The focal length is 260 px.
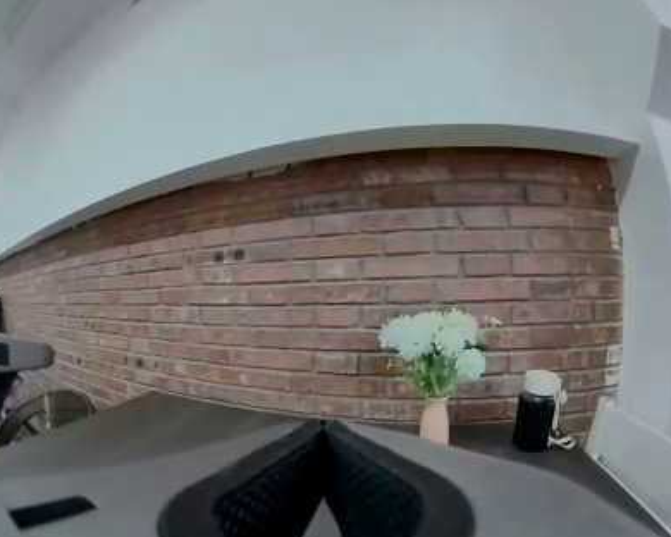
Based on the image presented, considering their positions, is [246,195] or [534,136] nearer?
[534,136]

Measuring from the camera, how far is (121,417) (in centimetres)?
50.5

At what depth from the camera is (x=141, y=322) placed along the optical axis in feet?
2.528

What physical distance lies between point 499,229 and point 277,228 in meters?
0.559

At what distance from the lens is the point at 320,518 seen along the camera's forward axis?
0.269 m

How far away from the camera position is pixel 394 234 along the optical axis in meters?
0.622

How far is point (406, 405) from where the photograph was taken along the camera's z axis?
57.2cm

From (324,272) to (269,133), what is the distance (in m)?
0.358

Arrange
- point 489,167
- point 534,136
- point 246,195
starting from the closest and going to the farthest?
point 534,136 < point 489,167 < point 246,195

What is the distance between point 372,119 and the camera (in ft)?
1.688

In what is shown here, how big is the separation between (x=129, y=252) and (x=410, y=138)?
0.991 meters

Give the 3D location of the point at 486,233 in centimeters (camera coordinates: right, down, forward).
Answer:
(35.8, -8.8, 57.8)

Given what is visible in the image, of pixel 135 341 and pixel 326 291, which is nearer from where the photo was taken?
pixel 326 291

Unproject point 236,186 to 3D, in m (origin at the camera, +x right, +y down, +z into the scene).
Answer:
(-0.290, -0.246, 0.730)

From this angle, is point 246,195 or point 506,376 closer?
point 506,376

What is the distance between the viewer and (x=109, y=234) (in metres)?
0.854

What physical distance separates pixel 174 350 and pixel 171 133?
66.7 centimetres

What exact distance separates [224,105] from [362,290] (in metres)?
0.598

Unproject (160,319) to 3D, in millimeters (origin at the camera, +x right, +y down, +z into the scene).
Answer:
(-582, 161, 751)

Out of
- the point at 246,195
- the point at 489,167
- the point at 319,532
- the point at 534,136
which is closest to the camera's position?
the point at 319,532

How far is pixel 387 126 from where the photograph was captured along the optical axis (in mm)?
507

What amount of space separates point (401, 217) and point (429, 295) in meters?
0.197

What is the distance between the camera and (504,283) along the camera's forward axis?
557mm
